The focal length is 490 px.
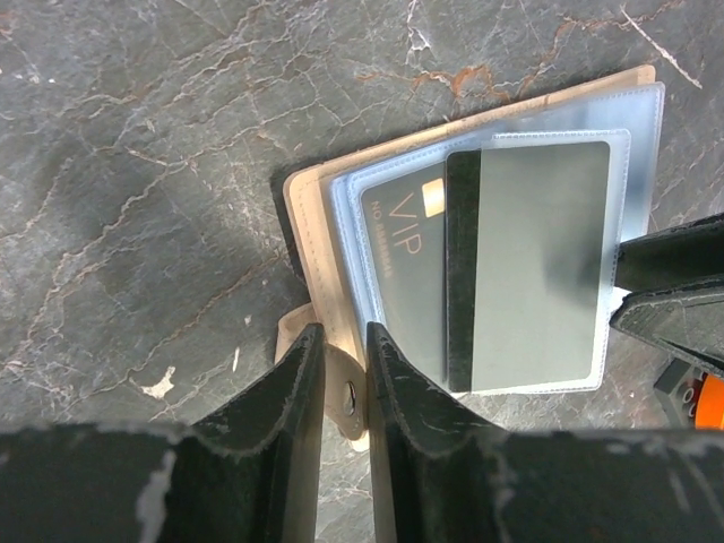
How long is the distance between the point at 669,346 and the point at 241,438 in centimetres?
14.0

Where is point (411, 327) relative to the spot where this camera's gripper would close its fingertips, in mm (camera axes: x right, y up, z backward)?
(22, 0, -15)

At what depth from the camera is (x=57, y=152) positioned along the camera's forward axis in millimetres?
113

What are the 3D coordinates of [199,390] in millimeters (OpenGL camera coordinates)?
(-50, -36, -147)

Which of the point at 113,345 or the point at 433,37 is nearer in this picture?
the point at 113,345

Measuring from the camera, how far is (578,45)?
0.18m

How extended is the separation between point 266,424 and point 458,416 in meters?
0.03

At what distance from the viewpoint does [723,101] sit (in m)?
0.23

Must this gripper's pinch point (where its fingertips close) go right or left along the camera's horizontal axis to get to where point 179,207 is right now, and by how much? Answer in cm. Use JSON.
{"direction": "left", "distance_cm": 4.3}

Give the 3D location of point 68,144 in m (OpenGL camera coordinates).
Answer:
(-0.070, 0.030, -0.113)

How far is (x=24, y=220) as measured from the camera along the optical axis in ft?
0.37

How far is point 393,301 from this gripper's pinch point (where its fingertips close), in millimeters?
21

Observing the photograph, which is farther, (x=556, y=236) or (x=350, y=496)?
(x=350, y=496)

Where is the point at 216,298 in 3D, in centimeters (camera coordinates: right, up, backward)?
(-4.3, -0.8, -14.2)

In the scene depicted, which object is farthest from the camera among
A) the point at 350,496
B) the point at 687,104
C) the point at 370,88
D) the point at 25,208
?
the point at 687,104

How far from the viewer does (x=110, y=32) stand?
0.365ft

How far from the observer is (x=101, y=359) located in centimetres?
13.1

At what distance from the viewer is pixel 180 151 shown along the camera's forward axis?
12.6 cm

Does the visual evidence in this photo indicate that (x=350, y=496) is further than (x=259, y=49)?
Yes

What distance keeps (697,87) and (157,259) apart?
239mm

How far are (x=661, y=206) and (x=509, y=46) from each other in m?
0.12

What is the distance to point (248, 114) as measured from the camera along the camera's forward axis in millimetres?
131

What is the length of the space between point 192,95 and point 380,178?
0.184ft

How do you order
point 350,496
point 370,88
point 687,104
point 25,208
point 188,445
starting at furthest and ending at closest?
point 687,104 → point 350,496 → point 370,88 → point 25,208 → point 188,445

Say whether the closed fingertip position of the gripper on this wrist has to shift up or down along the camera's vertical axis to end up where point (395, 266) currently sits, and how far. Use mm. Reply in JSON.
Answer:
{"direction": "up", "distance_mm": 21}

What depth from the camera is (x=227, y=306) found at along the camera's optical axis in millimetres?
144

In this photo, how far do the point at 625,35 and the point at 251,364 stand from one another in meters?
0.19
